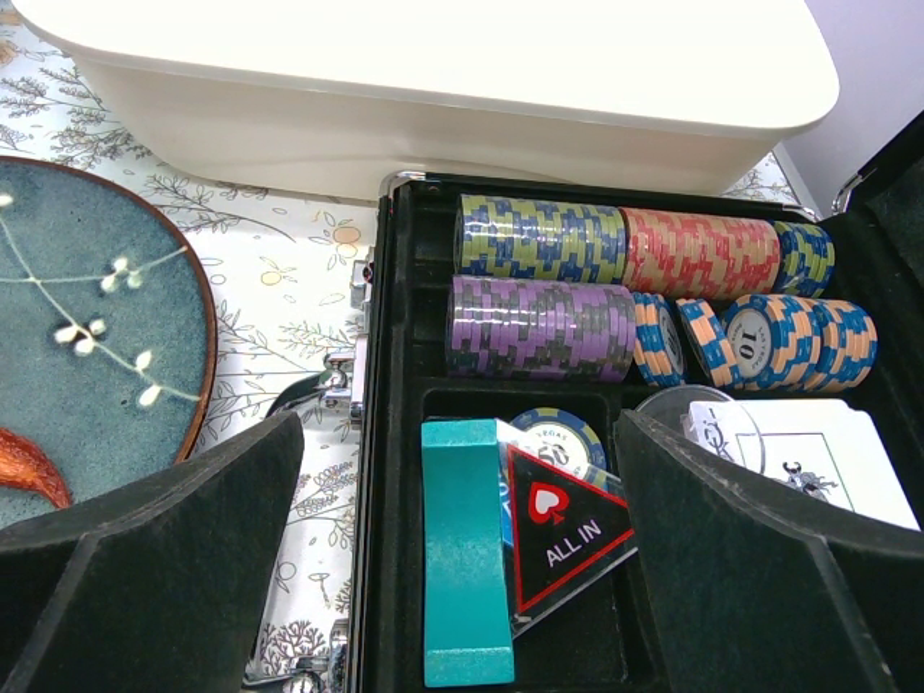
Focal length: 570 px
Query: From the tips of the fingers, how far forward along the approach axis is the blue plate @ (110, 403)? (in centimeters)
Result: The blue plate @ (110, 403): 3.1 centimeters.
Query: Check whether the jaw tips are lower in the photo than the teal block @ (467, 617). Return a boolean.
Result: False.
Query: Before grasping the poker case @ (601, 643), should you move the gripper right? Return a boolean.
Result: True
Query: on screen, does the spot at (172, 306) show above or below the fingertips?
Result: In the shot, the spot at (172, 306) is above the fingertips.
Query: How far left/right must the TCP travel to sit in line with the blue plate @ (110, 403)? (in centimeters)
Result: 12.2 centimeters left to line up with the blue plate @ (110, 403).
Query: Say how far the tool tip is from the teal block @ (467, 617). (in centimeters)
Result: About 5.8 centimeters straight-line.
